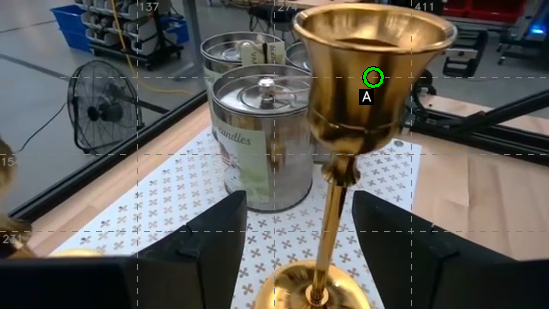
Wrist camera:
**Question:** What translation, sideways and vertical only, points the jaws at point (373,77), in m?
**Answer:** right 0.012 m, up 0.051 m

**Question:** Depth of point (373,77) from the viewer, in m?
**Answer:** 0.063 m

